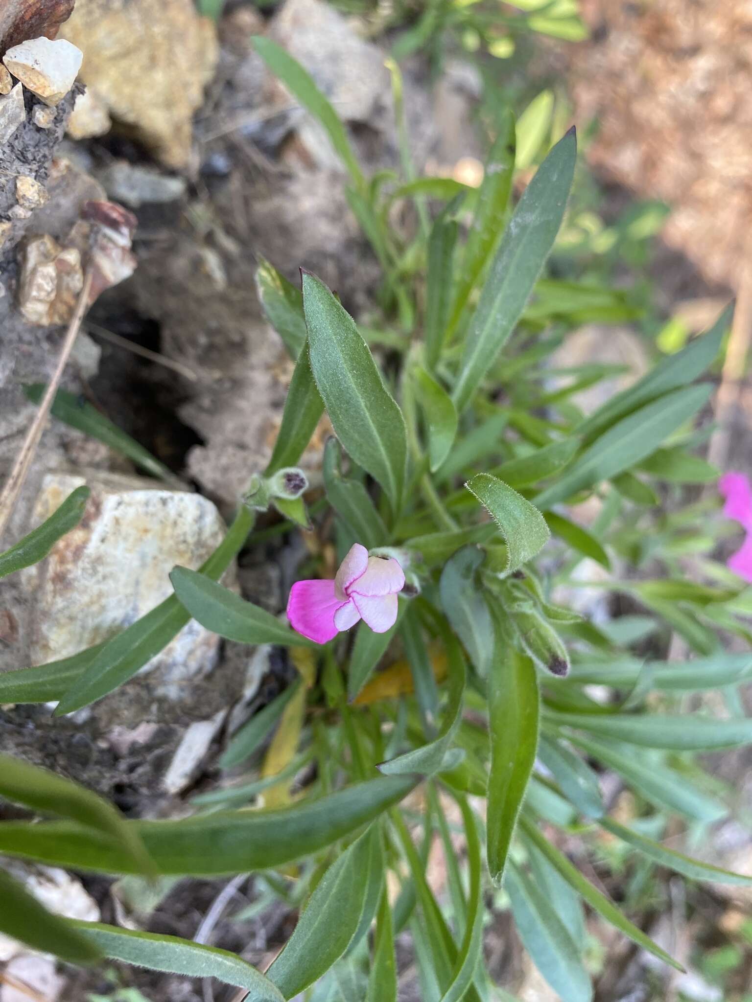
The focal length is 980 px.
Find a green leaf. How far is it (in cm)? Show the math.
Position in the image: (516, 265)
Opposite edges: (458, 410), (573, 129)
Apparent size = √((573 - 458)² + (410 - 129)²) = 304 px
Actual size ≈ 5.8 cm
Depth = focal length × actual size / apparent size = 980 × 5.8 / 304 = 18.7 cm
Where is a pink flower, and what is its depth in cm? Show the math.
Position in the image: (348, 597)
Opposite edges: (290, 621), (403, 573)
Apparent size = √((403 - 290)² + (621 - 573)²) = 123 px
Actual size ≈ 1.9 cm
Depth = focal length × actual size / apparent size = 980 × 1.9 / 123 = 15.1 cm
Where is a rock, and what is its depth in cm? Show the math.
Position in the image: (120, 568)
Opposite edges: (98, 642), (140, 478)
Apparent size = √((140 - 98)² + (642 - 478)²) = 169 px
Actual size ≈ 3.0 cm
Depth = focal length × actual size / apparent size = 980 × 3.0 / 169 = 17.4 cm
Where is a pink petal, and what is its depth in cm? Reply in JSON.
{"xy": [314, 609], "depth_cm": 15.5}
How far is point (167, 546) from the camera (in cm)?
18.0
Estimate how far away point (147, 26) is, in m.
0.208
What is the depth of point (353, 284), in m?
0.245
